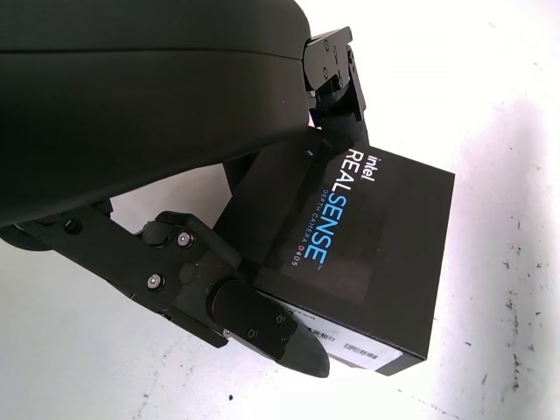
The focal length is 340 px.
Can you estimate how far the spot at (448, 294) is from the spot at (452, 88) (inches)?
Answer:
8.3 in
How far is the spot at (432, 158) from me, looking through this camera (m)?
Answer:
0.291 m
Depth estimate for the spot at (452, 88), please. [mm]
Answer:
338 mm
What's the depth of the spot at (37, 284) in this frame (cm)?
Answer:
17.7 cm
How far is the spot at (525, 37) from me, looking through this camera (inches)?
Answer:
16.4 in
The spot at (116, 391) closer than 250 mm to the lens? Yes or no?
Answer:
Yes
